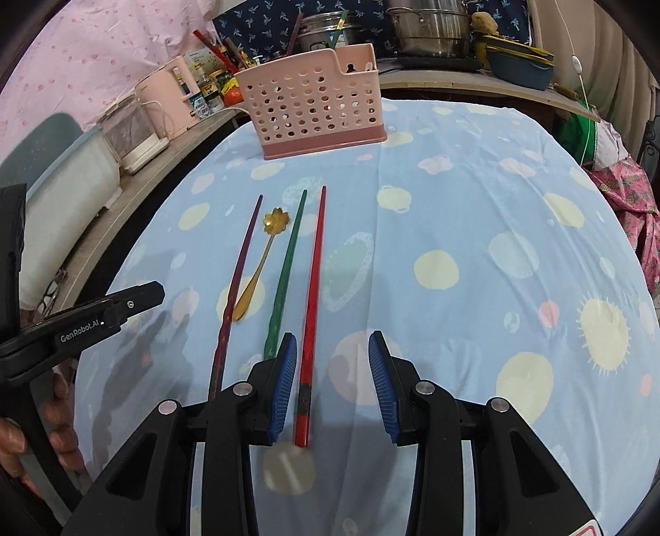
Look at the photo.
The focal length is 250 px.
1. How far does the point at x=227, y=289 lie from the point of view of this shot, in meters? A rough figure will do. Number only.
0.21
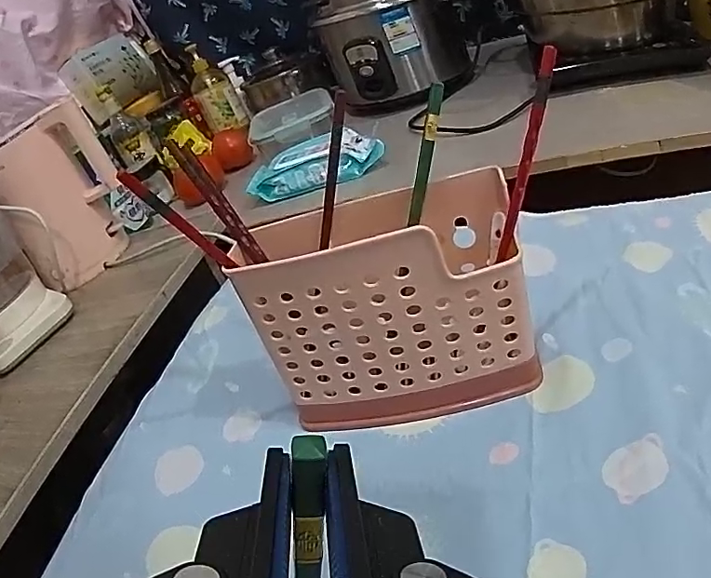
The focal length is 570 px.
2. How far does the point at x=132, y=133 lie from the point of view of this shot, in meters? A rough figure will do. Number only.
1.03
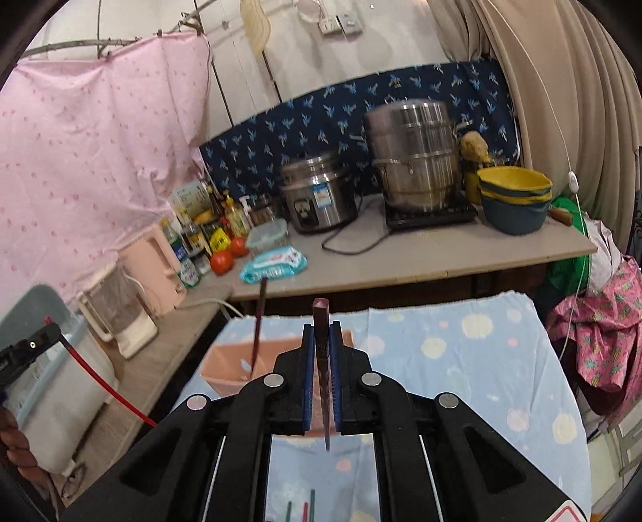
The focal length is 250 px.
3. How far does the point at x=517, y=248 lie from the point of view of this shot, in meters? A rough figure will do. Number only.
0.47
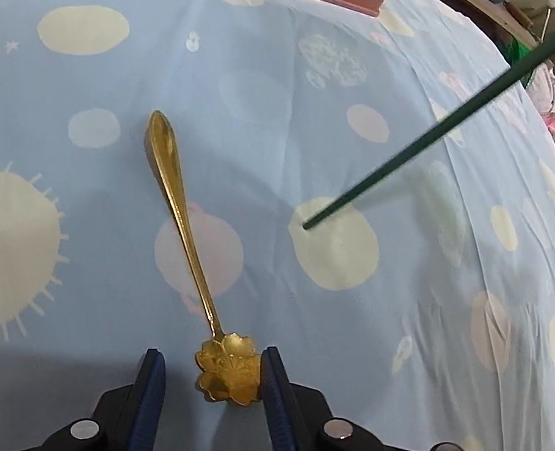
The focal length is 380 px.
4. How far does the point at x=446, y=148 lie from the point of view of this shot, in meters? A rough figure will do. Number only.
0.24
